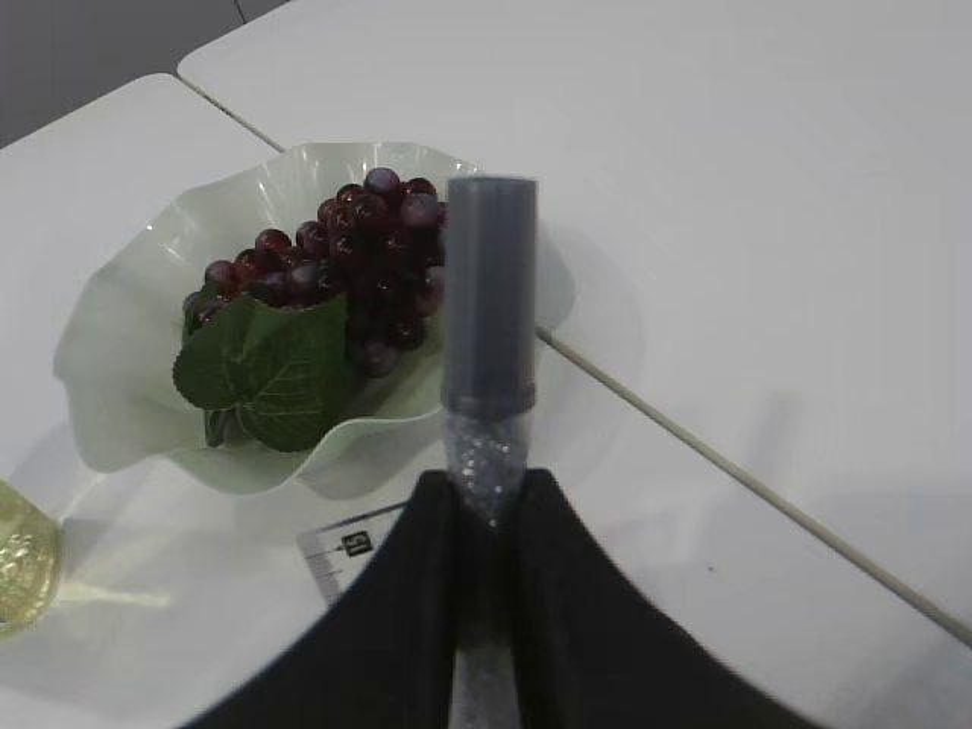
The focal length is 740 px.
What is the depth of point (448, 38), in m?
0.60
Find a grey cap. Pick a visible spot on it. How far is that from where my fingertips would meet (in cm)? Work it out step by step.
Where the fingertips would meet: pixel (481, 492), depth ≈ 12.1 cm
Grey cap: pixel (491, 231), depth ≈ 9.9 cm
Forward = object depth - fingertip depth = 9.9 - 12.1 = -2.2 cm
Right of the fingertips ≈ 0.1 cm
Down from the fingertips ≈ -3.9 cm
Straight-line distance = √(forward² + right² + down²) = √((-2.2)² + 0.1² + (-3.9)²) = 4.5 cm
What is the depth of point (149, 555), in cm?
32.4
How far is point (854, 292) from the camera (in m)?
0.34
